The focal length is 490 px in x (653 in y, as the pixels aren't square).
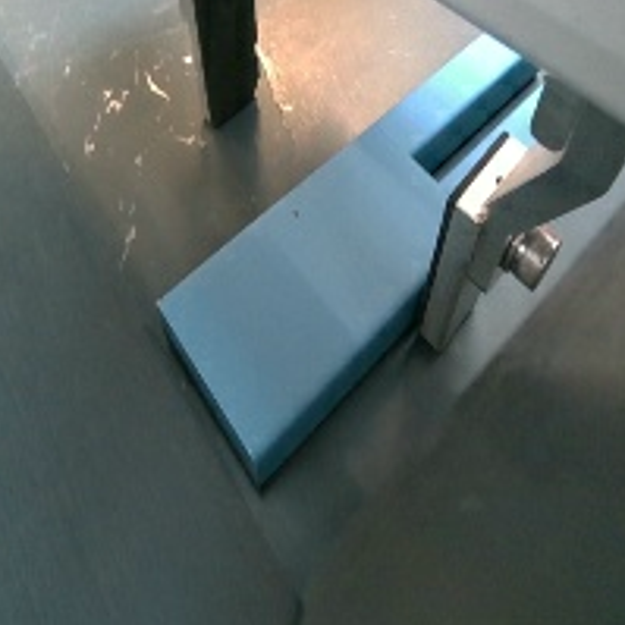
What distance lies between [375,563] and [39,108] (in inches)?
6.20

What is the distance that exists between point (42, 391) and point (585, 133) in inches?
4.04

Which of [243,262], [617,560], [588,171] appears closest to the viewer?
[617,560]

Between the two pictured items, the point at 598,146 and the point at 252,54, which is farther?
the point at 252,54

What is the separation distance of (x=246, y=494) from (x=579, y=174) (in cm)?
8.5

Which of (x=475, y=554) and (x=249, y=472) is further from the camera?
(x=249, y=472)

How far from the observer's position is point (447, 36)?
0.188 metres

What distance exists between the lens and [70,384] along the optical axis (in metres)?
0.092

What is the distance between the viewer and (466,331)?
134 mm

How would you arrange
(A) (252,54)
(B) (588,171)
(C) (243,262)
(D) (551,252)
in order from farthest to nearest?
(A) (252,54)
(C) (243,262)
(D) (551,252)
(B) (588,171)

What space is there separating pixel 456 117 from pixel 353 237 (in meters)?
0.056

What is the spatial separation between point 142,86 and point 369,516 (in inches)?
5.29

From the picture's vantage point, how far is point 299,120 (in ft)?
0.546

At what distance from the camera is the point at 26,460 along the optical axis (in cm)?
7.7

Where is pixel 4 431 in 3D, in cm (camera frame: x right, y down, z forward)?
(-5.0, 1.4, 7.8)

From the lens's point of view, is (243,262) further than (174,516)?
Yes

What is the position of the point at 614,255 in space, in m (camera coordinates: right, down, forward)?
(0.077, -0.011, 0.125)

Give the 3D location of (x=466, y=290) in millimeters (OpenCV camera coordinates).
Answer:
(39, -4, 126)

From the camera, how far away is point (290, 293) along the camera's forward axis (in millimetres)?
132

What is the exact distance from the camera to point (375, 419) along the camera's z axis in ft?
0.404

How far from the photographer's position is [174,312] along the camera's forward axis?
5.03 inches

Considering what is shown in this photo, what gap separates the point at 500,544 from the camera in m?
0.079
